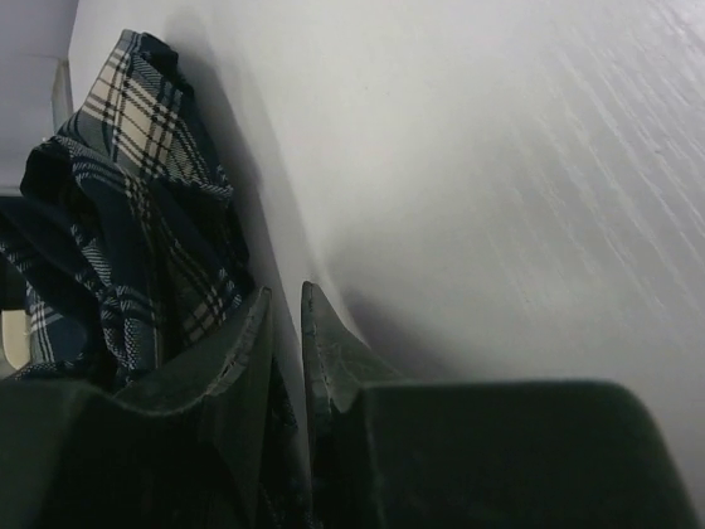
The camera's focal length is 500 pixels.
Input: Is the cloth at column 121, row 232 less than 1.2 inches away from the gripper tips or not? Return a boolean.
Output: False
